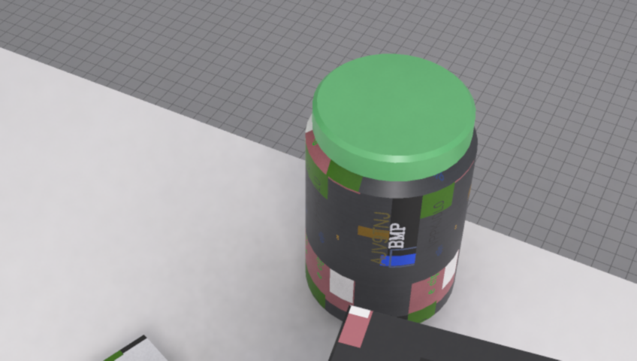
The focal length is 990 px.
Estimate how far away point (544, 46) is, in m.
1.70
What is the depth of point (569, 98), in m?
1.60
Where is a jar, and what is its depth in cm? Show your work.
Location: (387, 186)
Edge pixels: (305, 185), (469, 190)
Span in the image = sqrt((469 - 305)^2 + (190 - 185)^2) = 164 px
True span ≈ 7.4 cm
Distance from the camera = focal length * true span / span in the image = 990 * 7.4 / 164 = 44.7 cm
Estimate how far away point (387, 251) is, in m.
0.44
